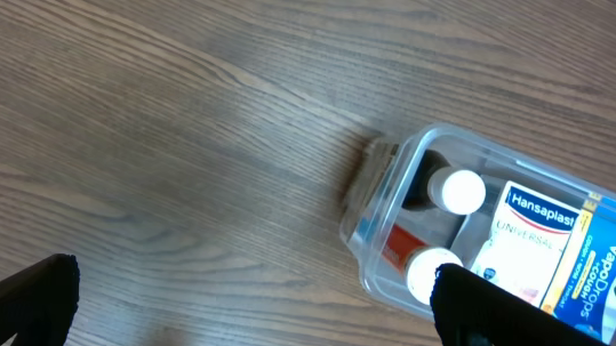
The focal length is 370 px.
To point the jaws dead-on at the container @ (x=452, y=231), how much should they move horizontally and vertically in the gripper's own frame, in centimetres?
19.6cm right and 16.5cm down

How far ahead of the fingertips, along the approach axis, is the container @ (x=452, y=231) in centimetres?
~22.1cm

